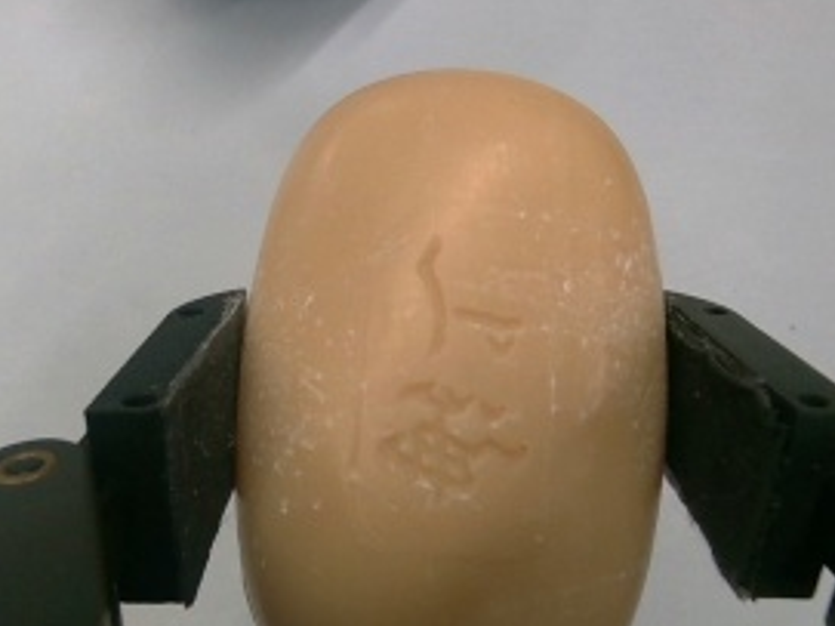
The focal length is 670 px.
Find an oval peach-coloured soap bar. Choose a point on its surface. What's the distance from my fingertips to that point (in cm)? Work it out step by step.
Where the fingertips would meet: pixel (433, 326), depth ~ 10.8 cm
Oval peach-coloured soap bar: pixel (454, 365), depth ~ 7.6 cm
Ahead = object depth - fingertip depth = 7.6 - 10.8 = -3.2 cm
Right of the fingertips ~ 0.1 cm
Down from the fingertips ~ 0.6 cm
Distance = sqrt(ahead**2 + right**2 + down**2) = sqrt((-3.2)**2 + 0.1**2 + 0.6**2) = 3.3 cm
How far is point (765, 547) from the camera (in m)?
0.075
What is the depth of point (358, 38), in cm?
22.0
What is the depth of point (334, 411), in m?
0.077
